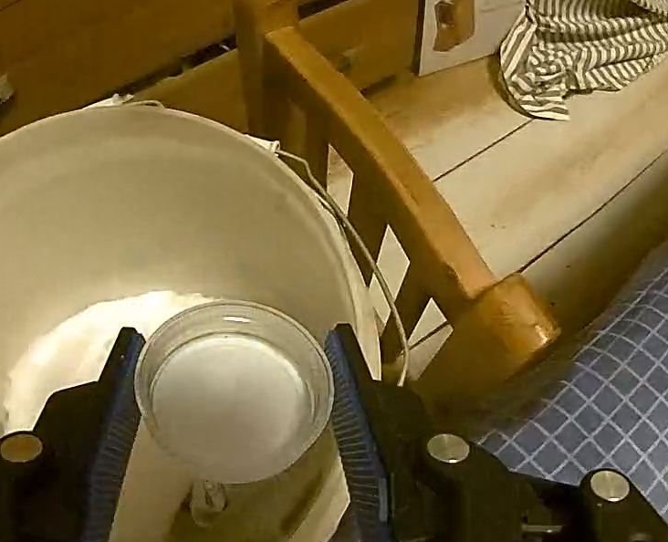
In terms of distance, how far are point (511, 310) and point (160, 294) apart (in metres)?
0.212

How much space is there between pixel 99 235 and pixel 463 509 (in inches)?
10.73

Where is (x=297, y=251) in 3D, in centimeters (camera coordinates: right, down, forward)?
(-1.7, -0.9, 25.4)

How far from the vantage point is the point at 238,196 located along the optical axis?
0.264 meters

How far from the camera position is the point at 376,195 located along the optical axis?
269 millimetres

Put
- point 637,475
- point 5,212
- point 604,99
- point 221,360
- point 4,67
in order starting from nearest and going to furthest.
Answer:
point 221,360
point 637,475
point 5,212
point 4,67
point 604,99

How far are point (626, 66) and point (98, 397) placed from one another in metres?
1.125

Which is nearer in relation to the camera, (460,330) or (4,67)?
(460,330)

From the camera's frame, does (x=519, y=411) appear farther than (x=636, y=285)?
No

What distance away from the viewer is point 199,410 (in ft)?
0.393

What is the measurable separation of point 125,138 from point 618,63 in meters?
0.997

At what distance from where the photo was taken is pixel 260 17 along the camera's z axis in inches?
10.99

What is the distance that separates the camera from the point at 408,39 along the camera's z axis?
32.17 inches

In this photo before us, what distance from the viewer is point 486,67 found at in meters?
0.938

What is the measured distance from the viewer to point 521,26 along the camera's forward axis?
0.884 meters

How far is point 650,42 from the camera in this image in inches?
37.03

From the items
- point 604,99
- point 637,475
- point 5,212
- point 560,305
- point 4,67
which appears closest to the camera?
point 637,475

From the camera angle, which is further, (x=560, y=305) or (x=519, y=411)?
(x=560, y=305)

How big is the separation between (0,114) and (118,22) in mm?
177

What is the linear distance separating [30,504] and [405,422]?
6.1 centimetres

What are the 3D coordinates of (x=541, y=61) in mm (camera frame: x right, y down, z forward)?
(380, -352, 898)

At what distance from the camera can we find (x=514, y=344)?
0.691 feet

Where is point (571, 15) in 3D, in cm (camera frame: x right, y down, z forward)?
(45.2, -44.1, 88.3)
